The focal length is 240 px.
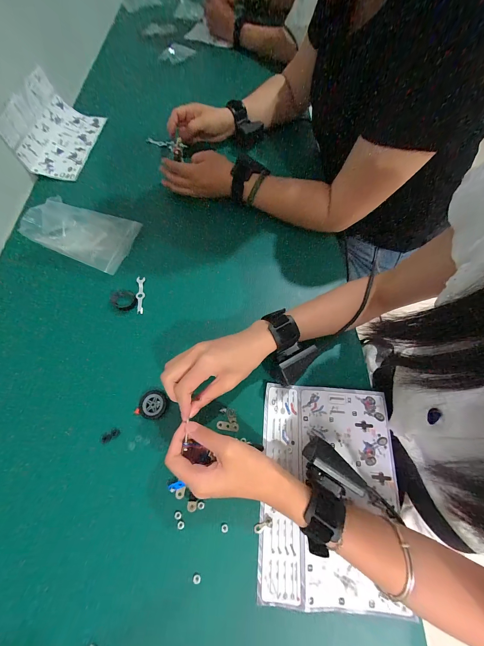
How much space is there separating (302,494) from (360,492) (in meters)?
0.076

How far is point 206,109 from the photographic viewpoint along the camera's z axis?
49.7 centimetres

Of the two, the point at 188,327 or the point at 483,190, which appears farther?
the point at 188,327

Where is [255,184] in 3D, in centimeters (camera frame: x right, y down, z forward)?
(2.5, -25.4, 44.1)

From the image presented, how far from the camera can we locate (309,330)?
339 millimetres

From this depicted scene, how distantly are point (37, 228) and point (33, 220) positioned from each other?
1.2 centimetres

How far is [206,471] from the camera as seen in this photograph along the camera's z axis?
239 mm

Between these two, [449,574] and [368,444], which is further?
[368,444]

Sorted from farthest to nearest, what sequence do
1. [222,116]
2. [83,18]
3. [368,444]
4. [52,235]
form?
[83,18] → [222,116] → [52,235] → [368,444]

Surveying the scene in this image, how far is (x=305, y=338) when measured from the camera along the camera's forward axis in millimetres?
342

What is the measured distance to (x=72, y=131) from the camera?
0.571 metres

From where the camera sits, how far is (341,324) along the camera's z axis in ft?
1.145

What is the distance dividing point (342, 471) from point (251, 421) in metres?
0.120

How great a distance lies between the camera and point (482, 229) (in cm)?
18.3

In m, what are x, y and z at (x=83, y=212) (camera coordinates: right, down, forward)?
(-0.274, -0.191, 0.416)

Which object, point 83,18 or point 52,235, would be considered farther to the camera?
point 83,18

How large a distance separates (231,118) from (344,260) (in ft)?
1.352

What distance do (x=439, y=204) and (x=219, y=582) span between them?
3.252 feet

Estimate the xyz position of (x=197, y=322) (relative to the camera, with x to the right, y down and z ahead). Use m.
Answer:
(-0.117, -0.002, 0.639)

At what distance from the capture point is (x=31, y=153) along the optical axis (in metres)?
0.494

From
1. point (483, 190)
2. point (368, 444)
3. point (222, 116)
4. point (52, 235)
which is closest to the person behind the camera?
point (483, 190)

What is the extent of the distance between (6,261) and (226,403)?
0.422 m

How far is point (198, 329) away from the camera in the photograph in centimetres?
64.0
